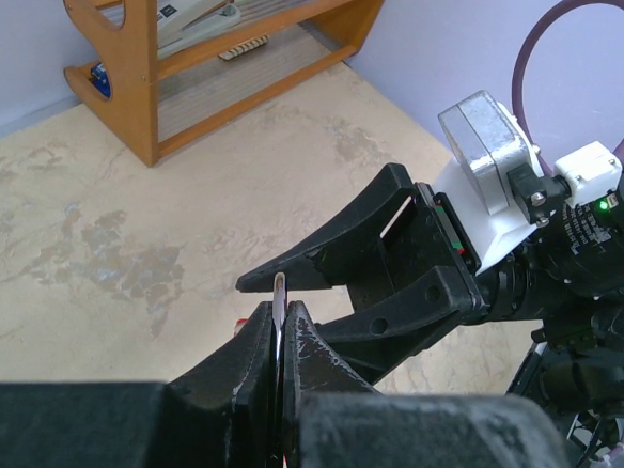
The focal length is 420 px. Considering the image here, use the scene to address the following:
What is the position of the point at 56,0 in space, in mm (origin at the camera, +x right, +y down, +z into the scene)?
(-315, -287, 504)

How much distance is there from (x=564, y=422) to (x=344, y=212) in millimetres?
502

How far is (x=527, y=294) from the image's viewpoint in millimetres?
246

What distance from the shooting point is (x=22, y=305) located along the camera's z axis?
0.445 meters

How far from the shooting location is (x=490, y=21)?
25.26 inches

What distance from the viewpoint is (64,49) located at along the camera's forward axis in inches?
21.95

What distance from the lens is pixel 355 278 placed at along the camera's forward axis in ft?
0.914

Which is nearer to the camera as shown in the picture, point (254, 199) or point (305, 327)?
point (305, 327)

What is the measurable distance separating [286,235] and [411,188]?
1.201ft

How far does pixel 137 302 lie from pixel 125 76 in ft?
0.850

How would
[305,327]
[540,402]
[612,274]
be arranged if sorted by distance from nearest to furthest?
[305,327], [612,274], [540,402]

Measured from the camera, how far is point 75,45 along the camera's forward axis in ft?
1.855

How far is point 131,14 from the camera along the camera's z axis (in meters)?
0.391

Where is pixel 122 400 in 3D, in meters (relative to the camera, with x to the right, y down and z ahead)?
(-0.015, 0.013, 0.033)

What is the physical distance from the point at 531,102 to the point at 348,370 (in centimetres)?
71.8

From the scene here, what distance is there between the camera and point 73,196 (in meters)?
0.522

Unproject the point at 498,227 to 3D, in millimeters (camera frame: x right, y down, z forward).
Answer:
(87, -3, 194)

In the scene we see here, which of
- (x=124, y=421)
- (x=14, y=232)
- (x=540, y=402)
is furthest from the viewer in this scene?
(x=540, y=402)

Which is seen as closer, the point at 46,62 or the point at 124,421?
the point at 124,421

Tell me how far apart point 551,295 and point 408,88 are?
627mm

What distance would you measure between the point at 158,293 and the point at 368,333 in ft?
1.168

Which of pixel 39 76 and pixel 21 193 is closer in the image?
pixel 21 193

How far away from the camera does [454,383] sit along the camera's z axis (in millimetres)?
539
